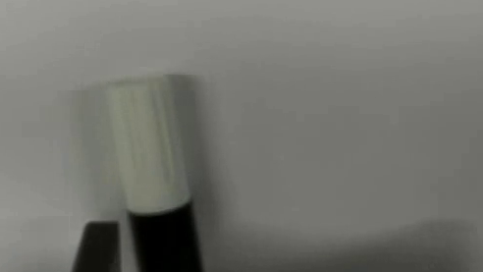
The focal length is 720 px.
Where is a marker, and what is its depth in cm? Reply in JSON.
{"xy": [150, 169], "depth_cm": 16.5}
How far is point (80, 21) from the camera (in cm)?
16.6
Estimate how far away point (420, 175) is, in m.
0.173
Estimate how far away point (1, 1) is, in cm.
16.5
